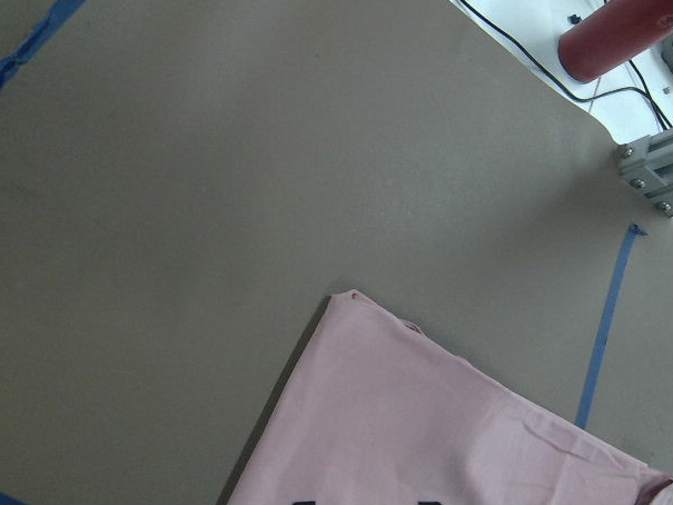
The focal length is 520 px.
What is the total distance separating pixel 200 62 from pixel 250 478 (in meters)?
0.225

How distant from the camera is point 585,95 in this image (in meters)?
0.594

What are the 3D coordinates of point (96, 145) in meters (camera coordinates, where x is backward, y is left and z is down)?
(-0.259, 0.121, -0.054)

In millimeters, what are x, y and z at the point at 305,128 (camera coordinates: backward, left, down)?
(-312, 19, -75)

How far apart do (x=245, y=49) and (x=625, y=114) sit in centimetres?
50.8

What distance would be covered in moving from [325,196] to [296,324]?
3.08 inches

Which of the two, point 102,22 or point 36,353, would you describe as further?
point 102,22

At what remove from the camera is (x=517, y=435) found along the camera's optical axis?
32.8 cm

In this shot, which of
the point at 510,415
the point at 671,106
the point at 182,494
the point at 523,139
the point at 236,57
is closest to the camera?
the point at 182,494

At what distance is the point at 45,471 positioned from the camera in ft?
0.724

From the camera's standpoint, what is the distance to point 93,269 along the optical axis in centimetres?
24.6

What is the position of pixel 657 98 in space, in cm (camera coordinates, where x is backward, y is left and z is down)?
(-65.4, -40.5, -19.4)

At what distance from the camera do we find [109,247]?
0.251 m

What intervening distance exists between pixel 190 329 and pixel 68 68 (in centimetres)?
14.7

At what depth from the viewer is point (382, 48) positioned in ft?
1.148

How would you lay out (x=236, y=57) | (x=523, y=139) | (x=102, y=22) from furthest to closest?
(x=523, y=139)
(x=236, y=57)
(x=102, y=22)

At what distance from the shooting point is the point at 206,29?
29.8 centimetres

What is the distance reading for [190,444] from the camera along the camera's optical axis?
0.247 metres

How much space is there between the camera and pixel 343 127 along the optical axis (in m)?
0.323

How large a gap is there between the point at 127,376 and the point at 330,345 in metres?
0.106

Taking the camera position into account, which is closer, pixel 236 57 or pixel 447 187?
pixel 236 57

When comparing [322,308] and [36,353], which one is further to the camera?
[322,308]

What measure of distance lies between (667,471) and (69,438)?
15.65 inches
